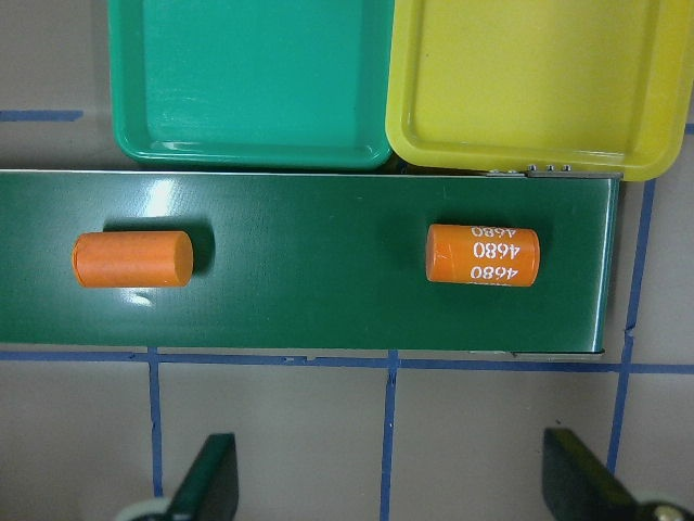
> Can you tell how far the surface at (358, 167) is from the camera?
About 0.454 metres.
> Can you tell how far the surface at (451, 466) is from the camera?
About 0.534 metres.
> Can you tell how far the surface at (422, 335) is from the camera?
About 0.435 metres.
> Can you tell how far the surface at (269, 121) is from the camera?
About 0.469 metres.
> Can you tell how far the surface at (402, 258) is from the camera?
About 0.424 metres.
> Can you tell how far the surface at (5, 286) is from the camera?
About 0.433 metres.
